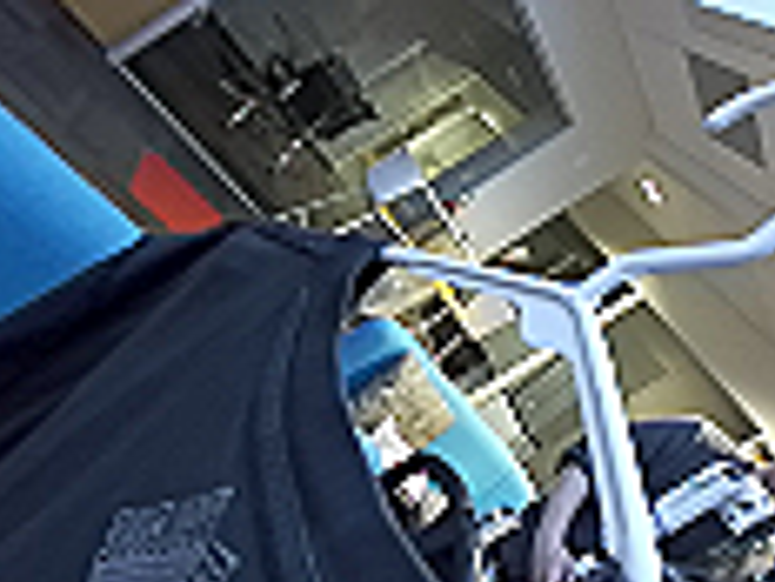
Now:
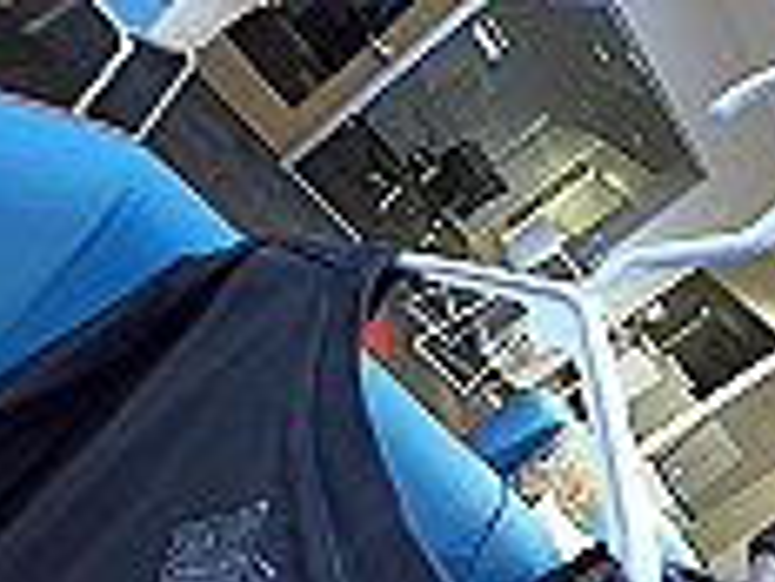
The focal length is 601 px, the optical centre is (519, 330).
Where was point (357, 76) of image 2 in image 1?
out of view
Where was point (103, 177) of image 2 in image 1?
out of view
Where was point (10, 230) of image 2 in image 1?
out of view
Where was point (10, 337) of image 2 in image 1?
out of view
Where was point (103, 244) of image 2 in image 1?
out of view
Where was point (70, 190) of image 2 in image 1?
out of view
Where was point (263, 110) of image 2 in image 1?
out of view
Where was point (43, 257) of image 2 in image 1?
out of view
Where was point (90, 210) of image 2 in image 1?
out of view
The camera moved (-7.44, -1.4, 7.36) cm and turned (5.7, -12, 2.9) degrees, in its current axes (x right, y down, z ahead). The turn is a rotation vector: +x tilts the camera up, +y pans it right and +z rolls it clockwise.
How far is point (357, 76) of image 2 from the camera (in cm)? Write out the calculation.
In image 1: out of view, so can't triangulate
Estimated depth ≈ 326.4 cm
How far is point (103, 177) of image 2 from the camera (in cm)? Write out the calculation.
In image 1: out of view, so can't triangulate
Estimated depth ≈ 65.2 cm
